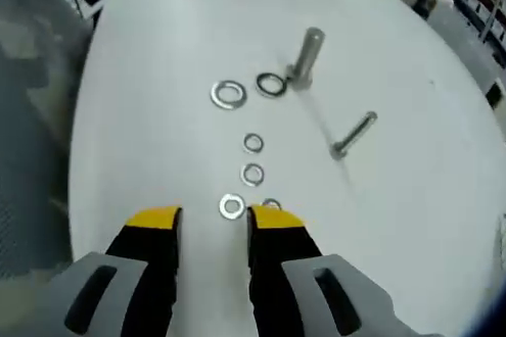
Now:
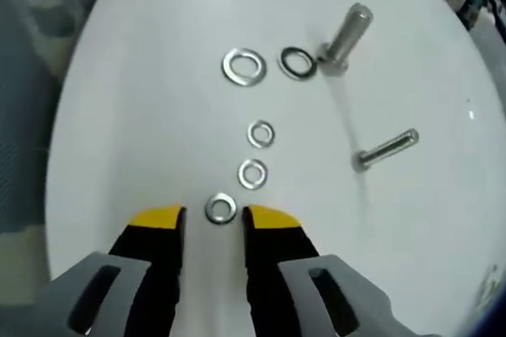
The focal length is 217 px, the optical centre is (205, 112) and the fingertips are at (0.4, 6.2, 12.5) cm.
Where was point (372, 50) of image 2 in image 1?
[332, 62]
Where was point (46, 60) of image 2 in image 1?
[43, 108]
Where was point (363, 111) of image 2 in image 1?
[332, 112]
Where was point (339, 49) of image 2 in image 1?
[303, 67]
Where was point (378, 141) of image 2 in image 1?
[348, 130]
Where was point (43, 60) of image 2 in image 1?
[38, 109]
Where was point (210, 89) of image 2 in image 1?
[202, 116]
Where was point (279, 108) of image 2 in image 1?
[262, 122]
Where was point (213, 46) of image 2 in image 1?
[198, 81]
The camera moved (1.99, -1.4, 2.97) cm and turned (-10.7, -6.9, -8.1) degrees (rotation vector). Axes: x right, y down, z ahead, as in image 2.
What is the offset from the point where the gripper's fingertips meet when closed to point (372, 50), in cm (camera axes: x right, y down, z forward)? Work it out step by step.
Match in image 1: (332, 62)
Lens distortion: too large to triangulate
Depth by eye ≈ 18.2 cm
Right of the camera ≈ 18.6 cm
Down from the camera ≈ -6.9 cm
Offset = (right, down, depth) - fingertips = (18.6, -6.9, 18.2) - (0.4, 6.2, 12.5) = (18.2, -13.1, 5.7) cm
Between the fingers? no
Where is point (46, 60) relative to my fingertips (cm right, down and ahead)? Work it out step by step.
Match in image 1: (43, 108)
Lens distortion: too large to triangulate
Depth by eye ≈ 17.1 cm
Right of the camera ≈ -16.0 cm
Down from the camera ≈ -5.2 cm
Offset = (right, down, depth) - fingertips = (-16.0, -5.2, 17.1) - (0.4, 6.2, 12.5) = (-16.4, -11.4, 4.6) cm
Between the fingers? no
